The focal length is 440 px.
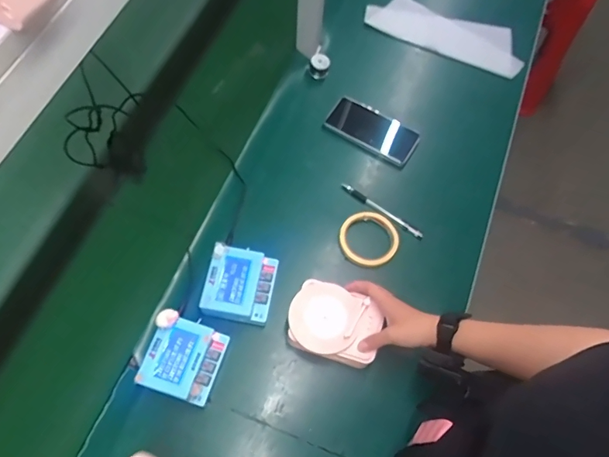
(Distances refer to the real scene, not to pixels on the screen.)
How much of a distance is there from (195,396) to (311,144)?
45.4 cm

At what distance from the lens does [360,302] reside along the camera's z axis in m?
0.632

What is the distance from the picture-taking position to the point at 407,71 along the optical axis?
910mm

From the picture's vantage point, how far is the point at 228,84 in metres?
1.024

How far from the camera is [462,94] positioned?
2.902 feet

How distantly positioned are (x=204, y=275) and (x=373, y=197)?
31.3 cm

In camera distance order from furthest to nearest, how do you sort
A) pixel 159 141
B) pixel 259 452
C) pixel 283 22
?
pixel 283 22
pixel 159 141
pixel 259 452

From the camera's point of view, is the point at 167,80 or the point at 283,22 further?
the point at 167,80

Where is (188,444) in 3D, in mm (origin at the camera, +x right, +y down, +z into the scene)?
(-159, 297, 577)

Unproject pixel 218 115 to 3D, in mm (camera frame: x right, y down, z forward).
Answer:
(-210, -270, 1080)

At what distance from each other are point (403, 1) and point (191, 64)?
1.557 feet

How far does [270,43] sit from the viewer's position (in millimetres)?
919

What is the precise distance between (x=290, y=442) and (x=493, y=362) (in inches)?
11.31

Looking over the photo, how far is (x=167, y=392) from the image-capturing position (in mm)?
563

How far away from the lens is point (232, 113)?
3.508 ft

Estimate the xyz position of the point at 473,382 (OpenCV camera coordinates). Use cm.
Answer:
(19.9, 18.3, 51.7)

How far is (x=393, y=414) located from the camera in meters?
0.602

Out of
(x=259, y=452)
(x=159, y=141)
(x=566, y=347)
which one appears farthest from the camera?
(x=159, y=141)

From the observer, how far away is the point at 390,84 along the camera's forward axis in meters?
0.910

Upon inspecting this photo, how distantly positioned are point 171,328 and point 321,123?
44.4cm

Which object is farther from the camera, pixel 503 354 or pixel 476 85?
pixel 476 85

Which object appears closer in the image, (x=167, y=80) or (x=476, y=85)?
(x=476, y=85)

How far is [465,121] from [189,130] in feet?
1.700
